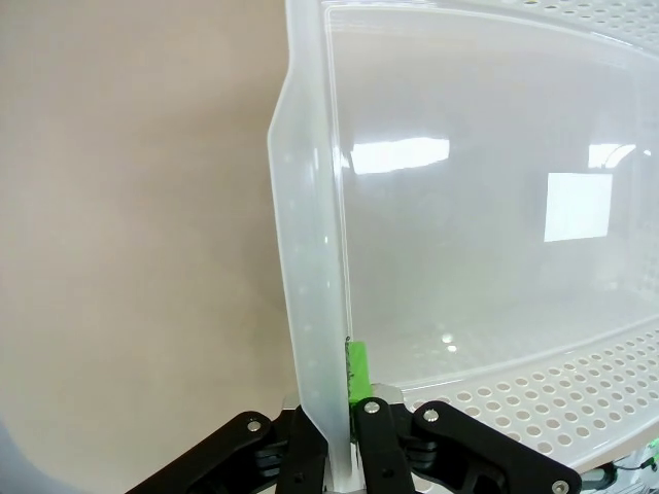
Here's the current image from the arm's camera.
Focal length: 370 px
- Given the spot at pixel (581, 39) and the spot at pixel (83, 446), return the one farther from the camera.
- the spot at pixel (83, 446)
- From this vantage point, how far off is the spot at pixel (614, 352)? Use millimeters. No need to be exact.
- ~182 mm
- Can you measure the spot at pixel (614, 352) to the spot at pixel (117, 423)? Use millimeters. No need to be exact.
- ~348 mm
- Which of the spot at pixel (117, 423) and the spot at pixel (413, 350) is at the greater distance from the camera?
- the spot at pixel (117, 423)
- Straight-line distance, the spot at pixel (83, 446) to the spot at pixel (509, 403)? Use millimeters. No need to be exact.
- ~325 mm
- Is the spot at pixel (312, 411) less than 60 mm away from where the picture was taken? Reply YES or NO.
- NO
